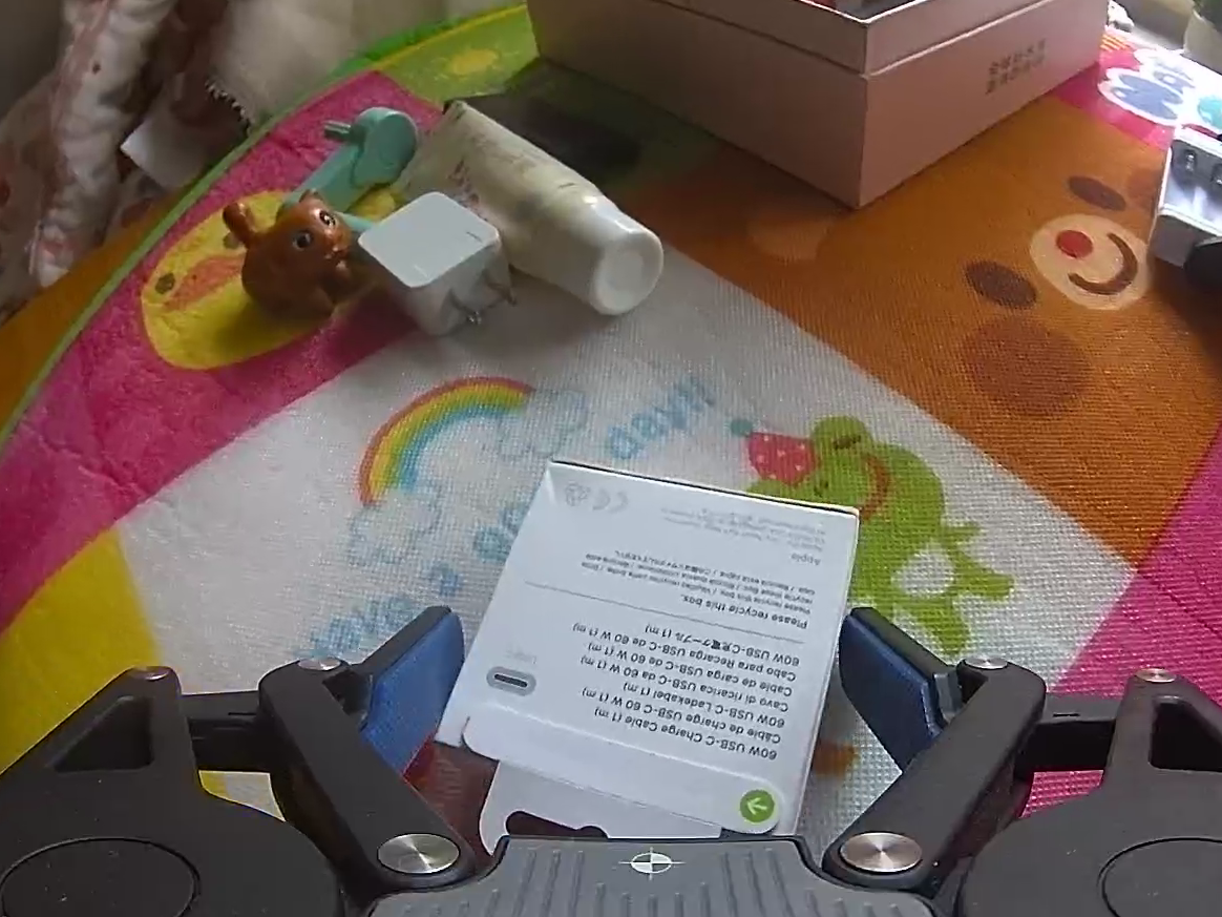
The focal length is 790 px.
The brown toy animal is not as close as the white tube to which side edge of the photo, left or right?
Right
If someone looked at this image through the back of the sheet, on which side of the brown toy animal would they see the white tube, left or right?
Left
